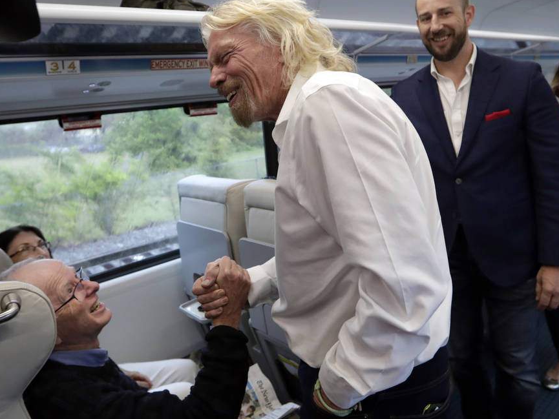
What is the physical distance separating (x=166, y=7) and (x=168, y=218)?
221cm

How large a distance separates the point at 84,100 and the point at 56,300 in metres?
2.07

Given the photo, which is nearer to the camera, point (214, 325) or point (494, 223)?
point (214, 325)

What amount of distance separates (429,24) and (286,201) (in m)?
1.58

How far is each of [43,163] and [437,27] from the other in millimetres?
2853

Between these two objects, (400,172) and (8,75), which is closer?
(400,172)

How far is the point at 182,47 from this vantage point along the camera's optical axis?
9.02ft

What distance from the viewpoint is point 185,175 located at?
14.4 ft

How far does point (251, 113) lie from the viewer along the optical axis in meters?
1.54

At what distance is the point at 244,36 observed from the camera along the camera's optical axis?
1.44m

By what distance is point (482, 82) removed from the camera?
2.22 m

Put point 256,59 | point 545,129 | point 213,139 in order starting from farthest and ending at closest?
point 213,139, point 545,129, point 256,59

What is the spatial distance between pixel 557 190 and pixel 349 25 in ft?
4.90

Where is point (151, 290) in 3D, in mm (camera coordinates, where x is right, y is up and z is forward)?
(-1028, -653, 3825)

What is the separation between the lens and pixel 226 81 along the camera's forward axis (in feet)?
4.99

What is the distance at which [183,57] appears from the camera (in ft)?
9.47

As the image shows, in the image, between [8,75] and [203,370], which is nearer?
[203,370]

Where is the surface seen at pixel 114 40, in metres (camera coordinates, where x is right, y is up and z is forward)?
(-0.84, 0.86, 2.40)

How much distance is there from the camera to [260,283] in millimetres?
1740

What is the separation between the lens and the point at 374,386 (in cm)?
119

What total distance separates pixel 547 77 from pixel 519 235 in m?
8.17

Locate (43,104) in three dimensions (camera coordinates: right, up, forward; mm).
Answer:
(-1634, 725, 3266)

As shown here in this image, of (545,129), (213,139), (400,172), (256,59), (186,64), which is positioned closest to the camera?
(400,172)
